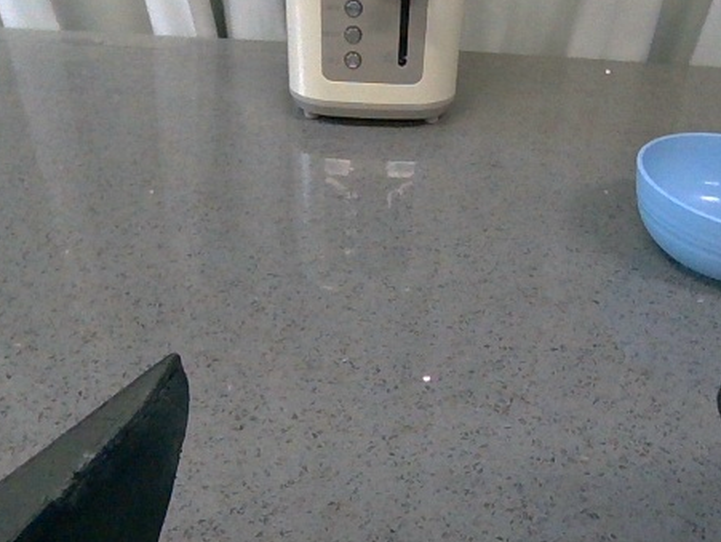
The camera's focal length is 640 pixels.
**Question:** What depth would a depth sensor at the camera report for the point at <371, 445>?
A: 27.1 centimeters
B: 7.7 centimeters
C: 50.8 centimeters
D: 14.4 centimeters
**Answer:** A

**Question:** What depth would a depth sensor at the camera report for the point at <638, 146>?
A: 37.7 centimeters
B: 53.7 centimeters
**Answer:** B

**Question:** What depth would a depth sensor at the camera report for the point at <10, 360>?
A: 13.5 centimeters
B: 31.0 centimeters
C: 47.0 centimeters
D: 20.5 centimeters
**Answer:** B

**Question:** What depth would a depth sensor at the camera report for the point at <392, 384>?
A: 57.0 centimeters
B: 15.8 centimeters
C: 30.0 centimeters
**Answer:** C

**Question:** What depth would a depth sensor at the camera report for the point at <402, 104>?
A: 53.9 centimeters
B: 25.5 centimeters
**Answer:** A

**Question:** What depth would a depth sensor at the camera report for the point at <294, 5>?
A: 23.5 centimeters
B: 50.5 centimeters
**Answer:** B

**Question:** What's the z-distance of the point at <357, 406> from the camera?
A: 15.6 centimeters
B: 28.9 centimeters
**Answer:** B

**Question:** Straight-line distance, the point at <357, 406> to the point at <10, 360>?
A: 16.7 centimeters
B: 8.7 centimeters
**Answer:** A

